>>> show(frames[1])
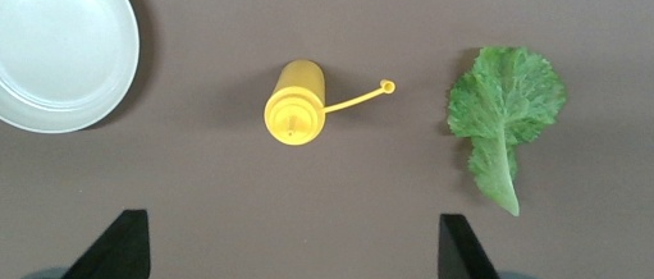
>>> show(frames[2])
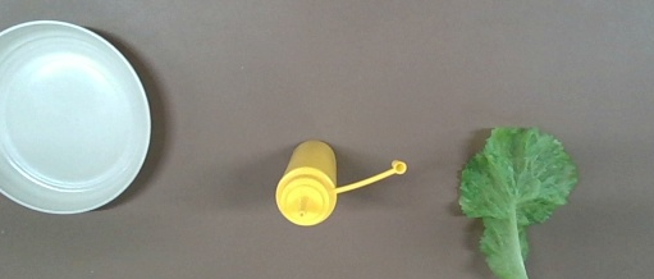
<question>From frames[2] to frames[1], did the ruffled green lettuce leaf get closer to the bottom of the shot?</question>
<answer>no</answer>
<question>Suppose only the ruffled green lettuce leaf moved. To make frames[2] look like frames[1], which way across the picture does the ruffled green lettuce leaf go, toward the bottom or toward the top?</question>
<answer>toward the top</answer>
